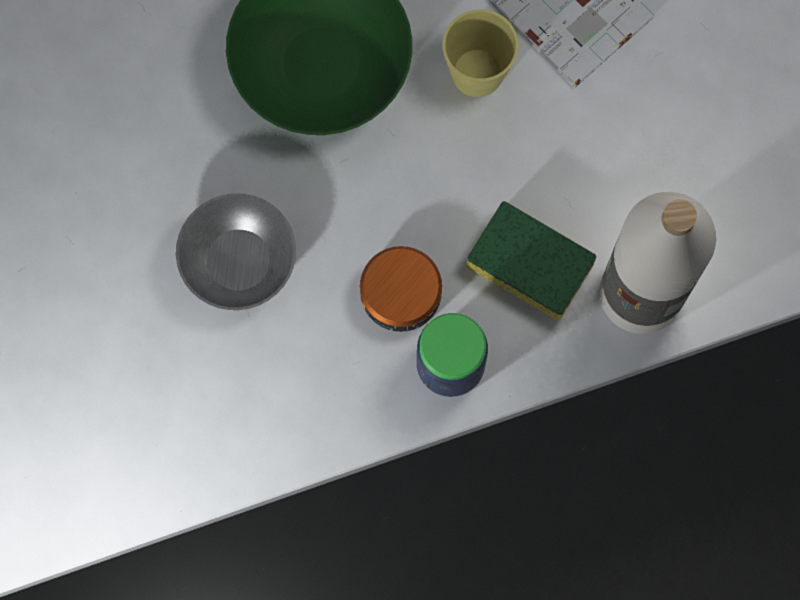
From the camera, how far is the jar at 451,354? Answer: 2.05 m
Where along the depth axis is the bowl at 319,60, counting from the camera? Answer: 2.22 m
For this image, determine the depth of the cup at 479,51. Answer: 2.22 m
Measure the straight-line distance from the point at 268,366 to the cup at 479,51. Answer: 0.41 m
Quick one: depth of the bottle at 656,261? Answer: 1.92 m
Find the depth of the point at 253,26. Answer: 2.21 m
